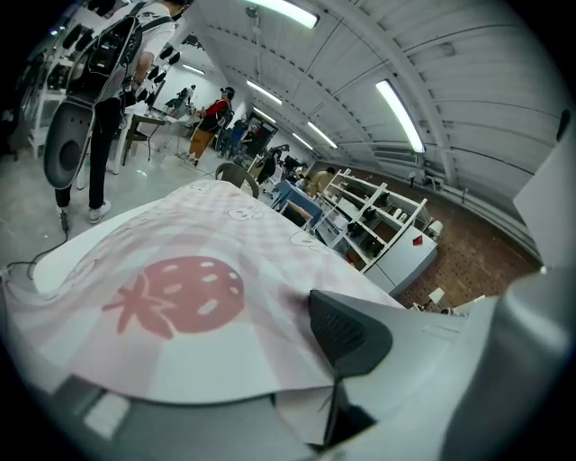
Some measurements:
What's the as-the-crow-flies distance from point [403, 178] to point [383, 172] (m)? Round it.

0.7 m

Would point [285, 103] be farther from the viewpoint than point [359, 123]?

Yes

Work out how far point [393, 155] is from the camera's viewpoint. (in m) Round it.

2.3 m

